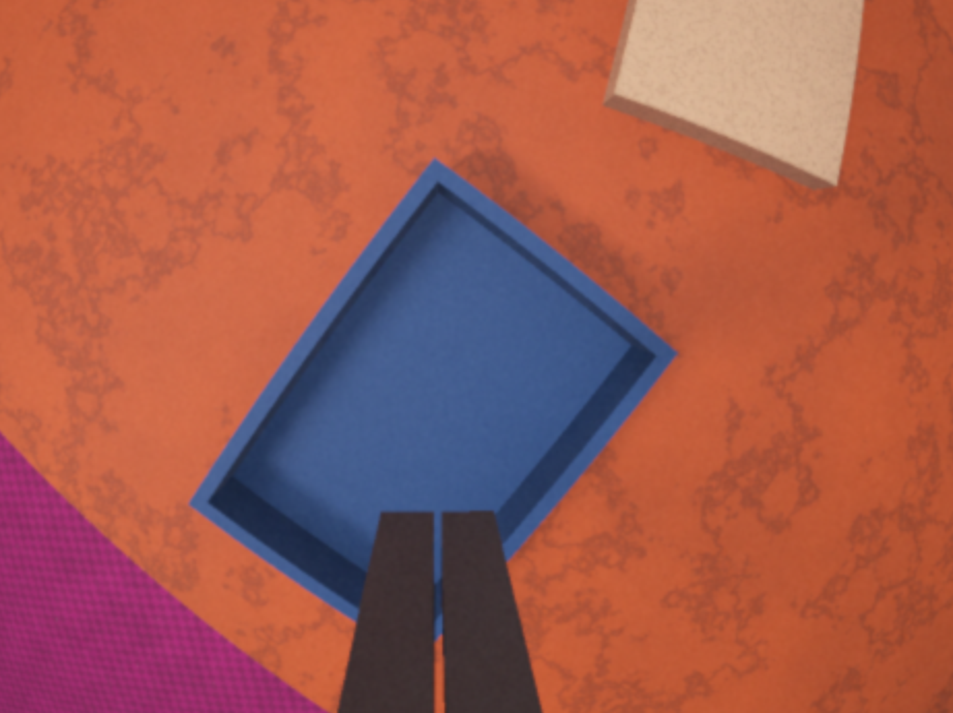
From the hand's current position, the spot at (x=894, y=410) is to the right.
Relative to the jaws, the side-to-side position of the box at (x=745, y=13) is 13.1 cm to the right.
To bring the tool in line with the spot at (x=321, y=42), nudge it left.
